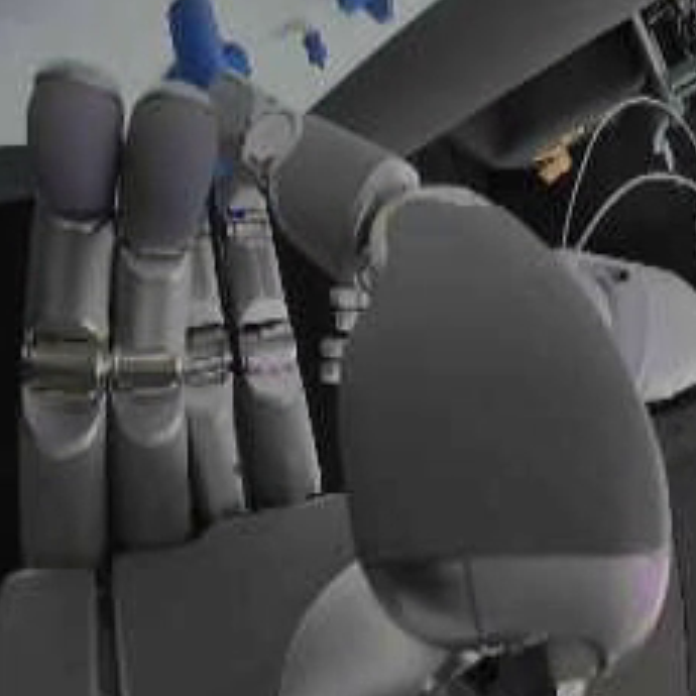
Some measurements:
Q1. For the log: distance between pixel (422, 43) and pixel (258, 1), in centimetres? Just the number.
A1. 22.2

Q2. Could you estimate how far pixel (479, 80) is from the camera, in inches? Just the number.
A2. 21.1

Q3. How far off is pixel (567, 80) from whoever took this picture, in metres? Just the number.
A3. 1.149

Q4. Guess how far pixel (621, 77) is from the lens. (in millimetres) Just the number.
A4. 1080

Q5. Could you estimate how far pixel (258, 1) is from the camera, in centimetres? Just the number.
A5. 19.8

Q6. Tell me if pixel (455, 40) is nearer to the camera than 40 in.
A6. Yes.

